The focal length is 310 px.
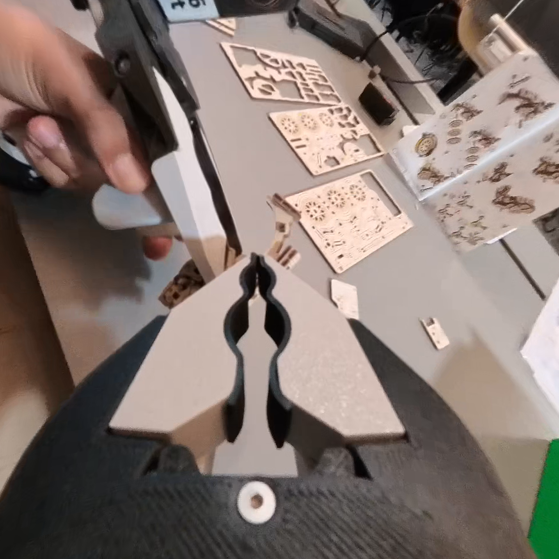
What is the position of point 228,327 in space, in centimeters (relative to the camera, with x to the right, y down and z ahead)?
(-1.6, 1.4, 9.2)

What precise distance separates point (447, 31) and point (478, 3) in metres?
1.657

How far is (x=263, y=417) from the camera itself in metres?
0.206

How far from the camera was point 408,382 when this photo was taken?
0.252ft

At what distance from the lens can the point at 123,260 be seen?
206 millimetres

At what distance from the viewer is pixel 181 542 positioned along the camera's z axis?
0.143ft

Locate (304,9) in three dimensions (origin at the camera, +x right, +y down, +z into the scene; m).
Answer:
(0.033, -0.412, 0.493)

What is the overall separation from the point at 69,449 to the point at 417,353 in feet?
1.002

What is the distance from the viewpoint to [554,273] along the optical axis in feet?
1.832

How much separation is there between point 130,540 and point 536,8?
573mm

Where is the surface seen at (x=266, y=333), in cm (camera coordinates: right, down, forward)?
(-1.2, 4.1, 23.6)

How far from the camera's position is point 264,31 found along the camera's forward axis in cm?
44.6

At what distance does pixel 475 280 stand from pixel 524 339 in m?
0.093

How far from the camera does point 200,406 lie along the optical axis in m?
0.067

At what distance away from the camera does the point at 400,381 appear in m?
0.077

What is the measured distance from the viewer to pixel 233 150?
0.307m

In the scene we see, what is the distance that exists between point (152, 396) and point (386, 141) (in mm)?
506

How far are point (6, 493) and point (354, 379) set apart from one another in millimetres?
71
